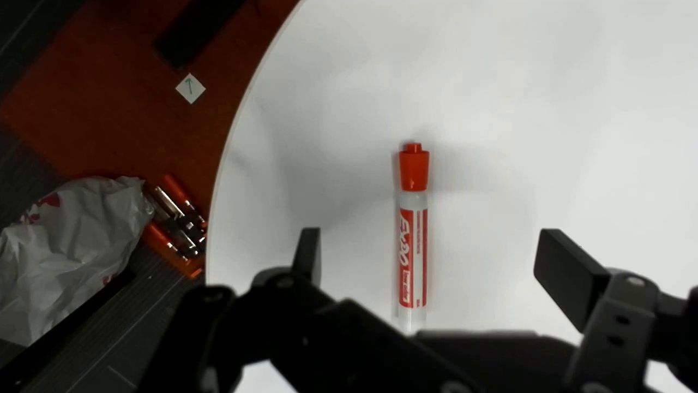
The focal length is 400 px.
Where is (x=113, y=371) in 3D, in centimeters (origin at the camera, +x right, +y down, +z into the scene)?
(-64.6, 47.1, 108.6)

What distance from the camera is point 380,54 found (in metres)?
0.227

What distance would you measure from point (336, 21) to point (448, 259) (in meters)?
0.161

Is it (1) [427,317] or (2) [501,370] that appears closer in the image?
(2) [501,370]

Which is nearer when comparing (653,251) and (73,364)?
(653,251)

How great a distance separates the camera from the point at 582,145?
24.5cm

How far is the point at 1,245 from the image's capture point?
74.8 cm

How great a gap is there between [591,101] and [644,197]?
7.4 centimetres

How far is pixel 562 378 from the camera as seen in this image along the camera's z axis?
0.262ft

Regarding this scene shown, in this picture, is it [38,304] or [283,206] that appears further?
[38,304]

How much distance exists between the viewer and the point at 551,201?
0.832 feet

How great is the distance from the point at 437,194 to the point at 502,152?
47 mm

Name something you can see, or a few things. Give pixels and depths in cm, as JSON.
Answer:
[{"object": "grey plastic bag", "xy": [70, 246], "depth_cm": 76.2}]

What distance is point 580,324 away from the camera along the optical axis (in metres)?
0.130

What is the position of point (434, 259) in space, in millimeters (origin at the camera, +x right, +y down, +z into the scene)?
(54, 40, 261)

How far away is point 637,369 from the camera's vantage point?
0.074m

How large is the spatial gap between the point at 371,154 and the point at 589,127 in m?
0.132

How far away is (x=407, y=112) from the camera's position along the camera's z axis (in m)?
0.236
